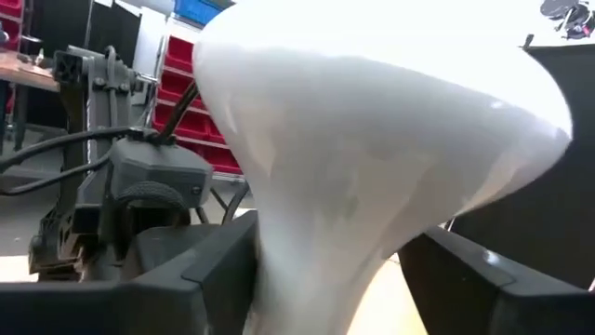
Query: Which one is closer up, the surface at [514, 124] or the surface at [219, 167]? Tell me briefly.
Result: the surface at [514, 124]
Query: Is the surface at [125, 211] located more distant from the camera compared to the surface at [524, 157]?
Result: Yes.
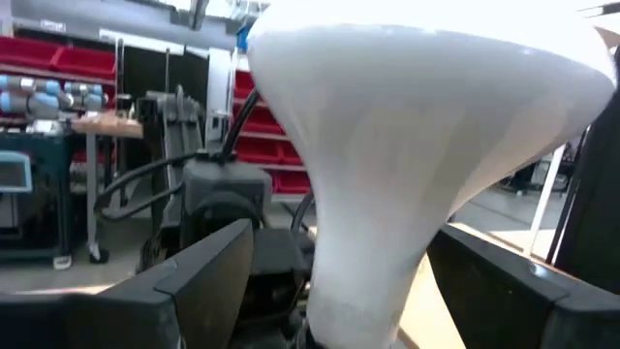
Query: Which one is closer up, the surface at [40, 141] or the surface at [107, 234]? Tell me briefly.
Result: the surface at [40, 141]
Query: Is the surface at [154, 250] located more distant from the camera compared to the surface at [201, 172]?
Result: Yes.
